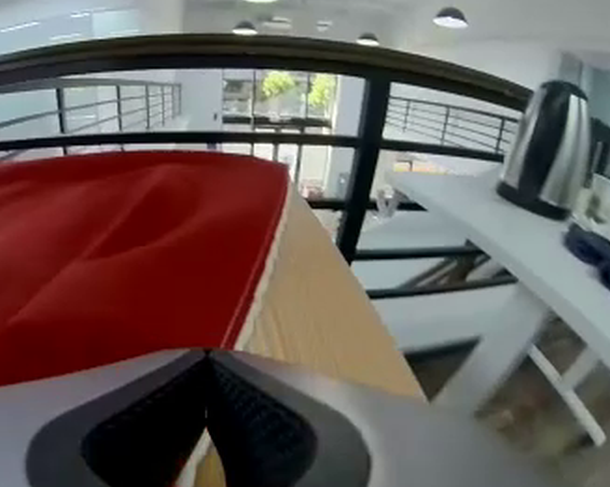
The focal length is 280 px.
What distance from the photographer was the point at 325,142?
0.725 metres

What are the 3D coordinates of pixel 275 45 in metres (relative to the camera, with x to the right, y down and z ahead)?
(-0.040, -0.430, 0.538)

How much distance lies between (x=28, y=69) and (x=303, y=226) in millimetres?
732

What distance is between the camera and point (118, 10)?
3.034 m

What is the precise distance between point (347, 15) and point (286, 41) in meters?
7.139

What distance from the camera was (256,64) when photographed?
553 mm

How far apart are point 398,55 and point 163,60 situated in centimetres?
56.2

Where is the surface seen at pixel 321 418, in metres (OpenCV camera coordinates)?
(0.007, 0.050, 0.078)

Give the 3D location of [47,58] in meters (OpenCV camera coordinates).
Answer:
(-0.556, -0.429, 0.378)

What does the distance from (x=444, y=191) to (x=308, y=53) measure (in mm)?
404

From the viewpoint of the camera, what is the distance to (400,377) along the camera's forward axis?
17.7 cm

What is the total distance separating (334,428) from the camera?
74mm

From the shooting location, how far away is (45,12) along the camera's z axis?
8.068 ft

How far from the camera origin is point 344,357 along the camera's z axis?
0.179 meters

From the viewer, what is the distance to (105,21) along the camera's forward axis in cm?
306.4

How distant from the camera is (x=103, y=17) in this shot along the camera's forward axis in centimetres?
301.1

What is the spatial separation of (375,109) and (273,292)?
2.124 feet
